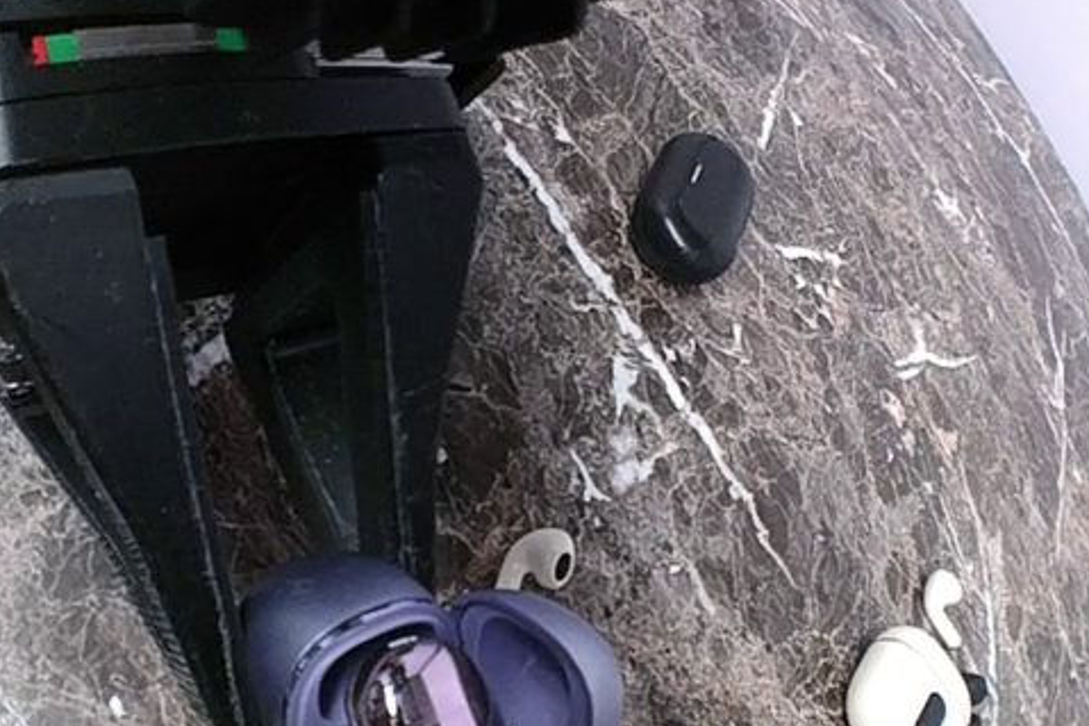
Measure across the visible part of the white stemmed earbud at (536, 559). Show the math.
Physical size ≈ 1.8 cm
Edge pixels: (505, 559), (574, 559)
Size in the image = 574 - 505 = 69 px
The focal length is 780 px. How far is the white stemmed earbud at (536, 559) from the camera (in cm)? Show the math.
Depth = focal length · physical size / size in the image = 780 · 1.8 / 69 = 20.3 cm
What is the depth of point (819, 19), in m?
0.370
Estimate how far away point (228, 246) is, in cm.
12.5
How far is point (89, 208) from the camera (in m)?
0.078
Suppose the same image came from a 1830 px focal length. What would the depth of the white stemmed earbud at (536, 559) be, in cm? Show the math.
Depth = focal length · physical size / size in the image = 1830 · 1.8 / 69 = 47.7 cm
